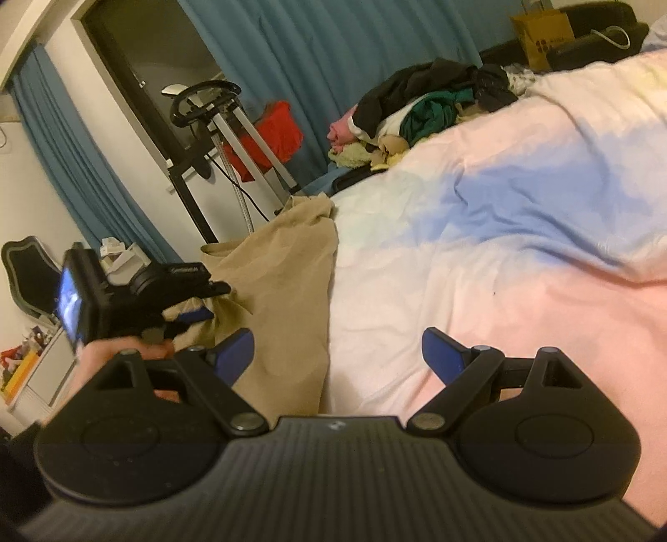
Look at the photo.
The bed seen at (x=479, y=187) sits 31cm from the camera.
The shirt seen at (x=284, y=292) sits 33cm from the camera.
The pale bedcover seen at (x=500, y=259) sits 23cm from the camera.
Pixel (x=123, y=109) sits 131cm from the camera.
Pixel (x=465, y=161) sits 37cm from the camera.
